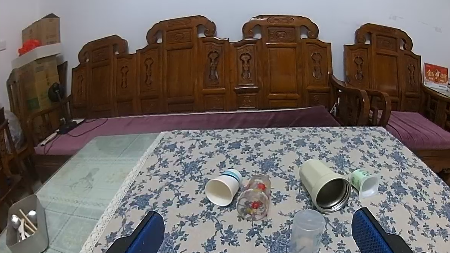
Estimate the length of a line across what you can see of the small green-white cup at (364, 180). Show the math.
Real size ≈ 6.1 cm
Opposite edges: (358, 195), (368, 172)
Apparent size = √((368 − 358)² + (195 − 172)²) = 25 px
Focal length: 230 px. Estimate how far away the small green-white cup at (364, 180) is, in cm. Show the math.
Depth = focal length × real size / apparent size = 230 × 6.1 / 25 = 56.1 cm
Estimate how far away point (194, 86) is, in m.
1.544
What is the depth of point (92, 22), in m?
1.378
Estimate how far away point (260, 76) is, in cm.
154.3
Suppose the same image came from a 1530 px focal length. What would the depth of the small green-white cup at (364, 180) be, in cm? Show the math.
Depth = focal length × real size / apparent size = 1530 × 6.1 / 25 = 373.3 cm
